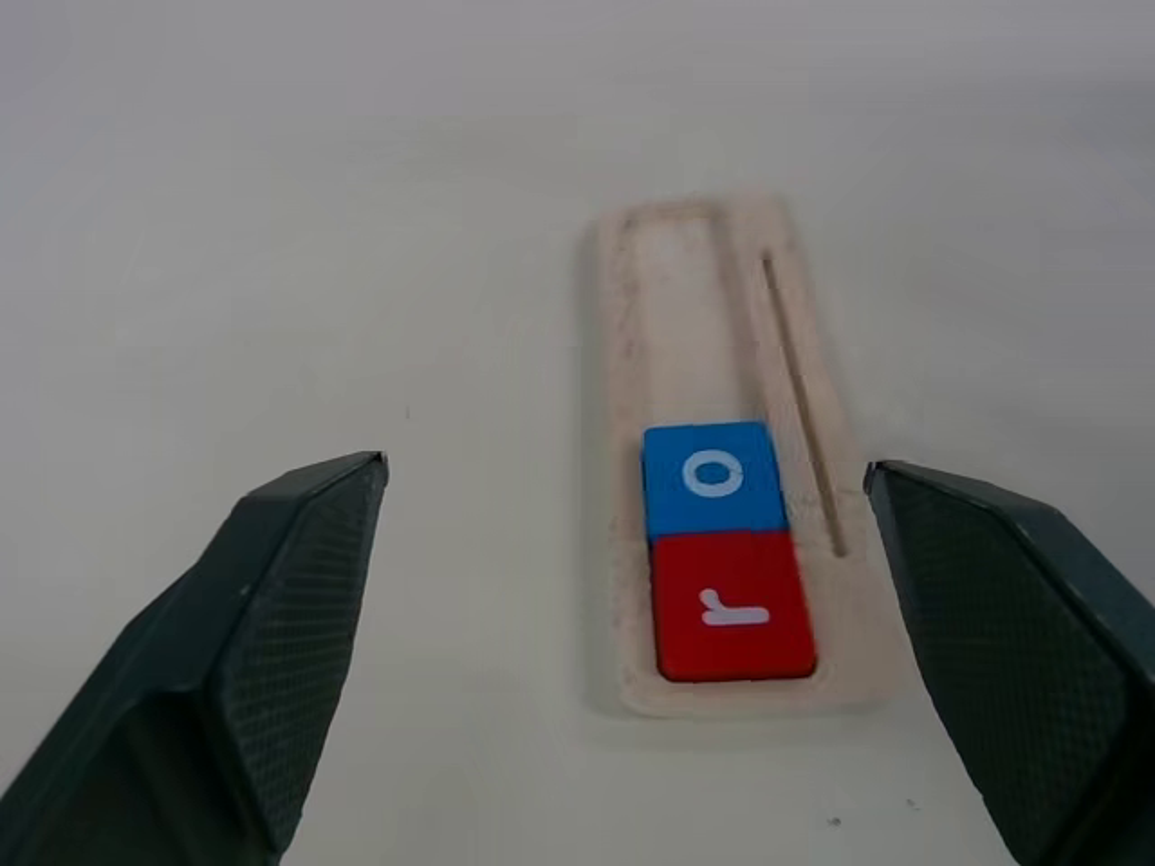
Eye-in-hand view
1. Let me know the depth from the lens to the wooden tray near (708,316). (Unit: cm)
It's 20.4 cm away.
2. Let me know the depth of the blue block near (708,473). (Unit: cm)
It's 16.8 cm away.
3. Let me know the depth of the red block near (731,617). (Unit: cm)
It's 14.7 cm away.
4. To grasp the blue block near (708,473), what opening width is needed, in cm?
Approximately 3.1 cm.
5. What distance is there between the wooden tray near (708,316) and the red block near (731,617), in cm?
They're about 9.2 cm apart.
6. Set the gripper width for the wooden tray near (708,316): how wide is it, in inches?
Best guess: 2.3 in.
